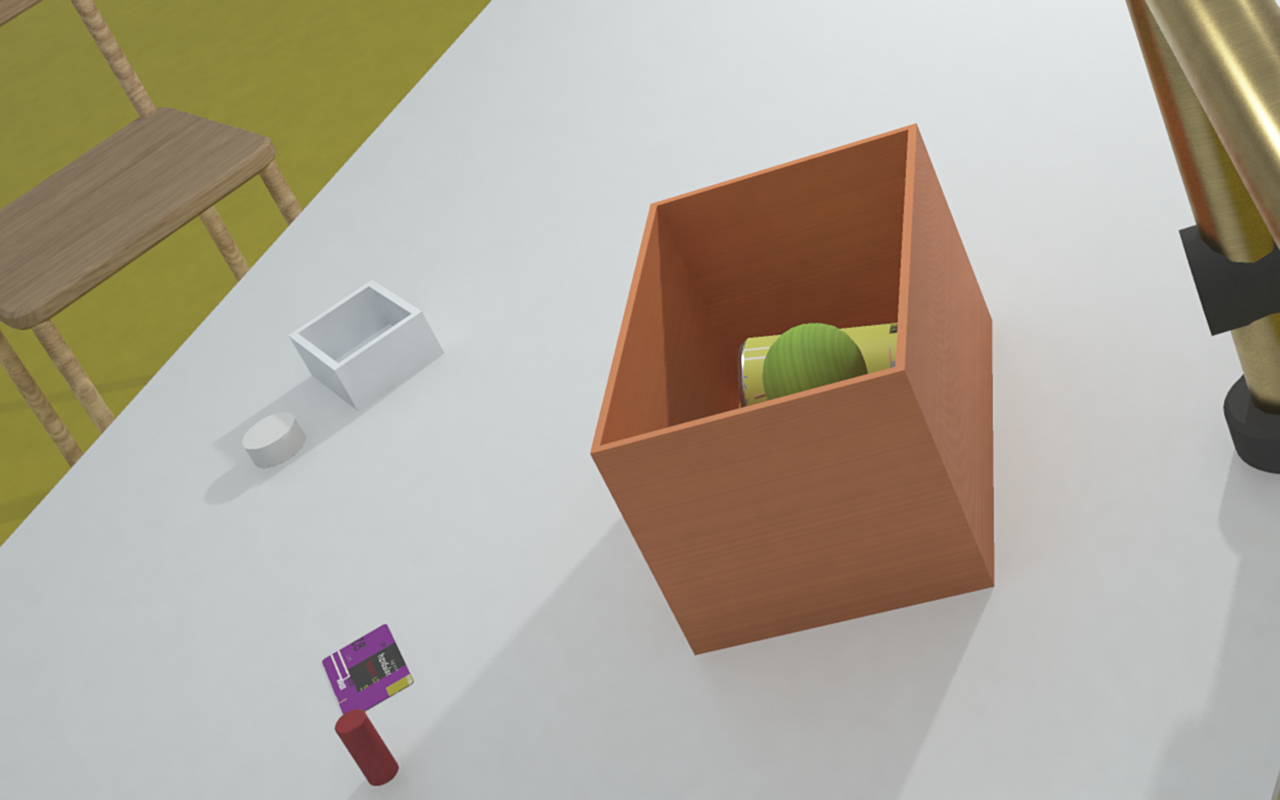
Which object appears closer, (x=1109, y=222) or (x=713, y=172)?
(x=1109, y=222)

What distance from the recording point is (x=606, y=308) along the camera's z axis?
1824 millimetres

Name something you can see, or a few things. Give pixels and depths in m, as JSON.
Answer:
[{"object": "tray", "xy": [374, 358], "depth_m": 1.845}, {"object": "card", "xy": [367, 671], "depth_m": 1.529}]

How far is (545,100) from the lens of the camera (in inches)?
88.32

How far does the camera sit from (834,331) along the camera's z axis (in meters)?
1.366

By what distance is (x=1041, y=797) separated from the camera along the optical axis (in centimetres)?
117.4

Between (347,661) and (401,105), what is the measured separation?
3.259 feet

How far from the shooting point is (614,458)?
1311 mm

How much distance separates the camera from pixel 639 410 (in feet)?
4.588

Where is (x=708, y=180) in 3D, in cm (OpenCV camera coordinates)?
(6.1, -19.7, 194.1)

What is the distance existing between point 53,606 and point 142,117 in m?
1.632

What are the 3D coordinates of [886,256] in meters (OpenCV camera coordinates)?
(0.176, -0.103, 1.547)

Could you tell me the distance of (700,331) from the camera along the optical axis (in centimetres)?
156.7

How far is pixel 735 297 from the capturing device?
158.3cm

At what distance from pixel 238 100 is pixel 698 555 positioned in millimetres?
3483

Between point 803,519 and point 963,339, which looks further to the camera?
point 963,339

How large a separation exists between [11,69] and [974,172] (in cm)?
426.5

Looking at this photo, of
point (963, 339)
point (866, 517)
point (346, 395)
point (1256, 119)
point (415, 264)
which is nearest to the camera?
point (1256, 119)
